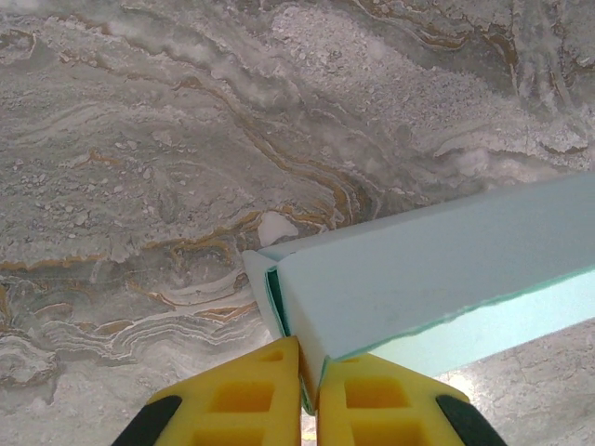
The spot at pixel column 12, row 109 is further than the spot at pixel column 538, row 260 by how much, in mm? 92mm
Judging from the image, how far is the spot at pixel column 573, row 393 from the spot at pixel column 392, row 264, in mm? 228mm
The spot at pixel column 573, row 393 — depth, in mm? 230mm
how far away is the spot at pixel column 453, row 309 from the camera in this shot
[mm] 73mm
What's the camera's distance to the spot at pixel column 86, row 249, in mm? 179mm
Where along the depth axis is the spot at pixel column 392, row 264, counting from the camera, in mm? 89mm
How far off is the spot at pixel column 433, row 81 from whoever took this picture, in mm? 230mm
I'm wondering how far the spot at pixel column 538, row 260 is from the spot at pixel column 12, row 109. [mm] 228mm
